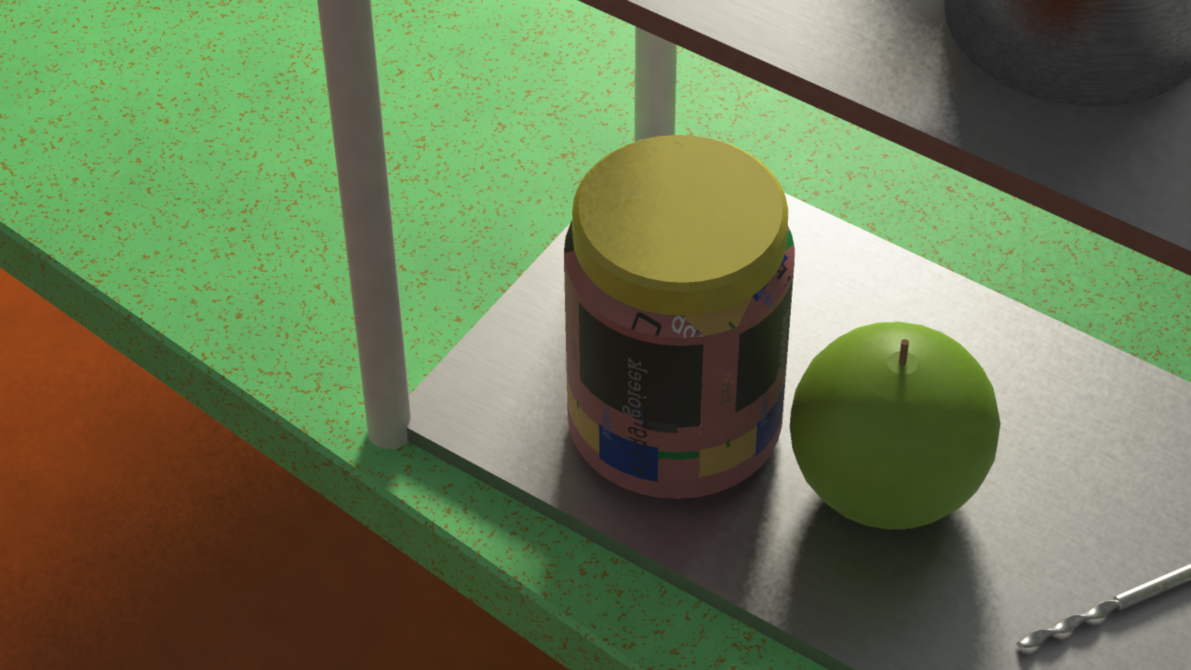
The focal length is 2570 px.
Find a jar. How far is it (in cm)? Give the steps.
Location: (677, 315)
Opposite edges: (679, 135), (679, 498)
Apparent size = 498 - 135 = 363 px
Physical size ≈ 12.2 cm
Distance from the camera = focal length * physical size / apparent size = 2570 * 12.2 / 363 = 86.4 cm
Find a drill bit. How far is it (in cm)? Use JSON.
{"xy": [1109, 606], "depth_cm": 83.2}
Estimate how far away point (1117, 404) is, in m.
0.892
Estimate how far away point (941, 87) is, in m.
0.650
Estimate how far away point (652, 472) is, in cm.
85.0
